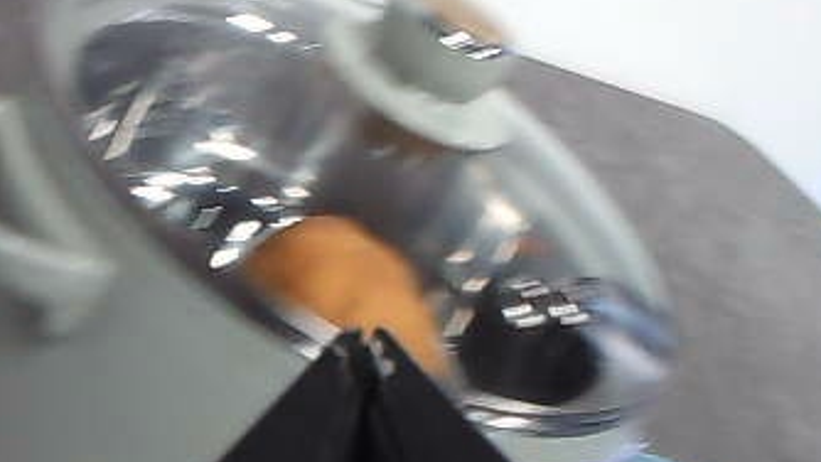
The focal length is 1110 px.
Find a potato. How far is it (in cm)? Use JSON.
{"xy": [340, 278], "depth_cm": 36.4}
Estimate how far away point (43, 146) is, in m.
0.297
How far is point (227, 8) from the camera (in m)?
0.434
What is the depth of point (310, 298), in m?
0.359
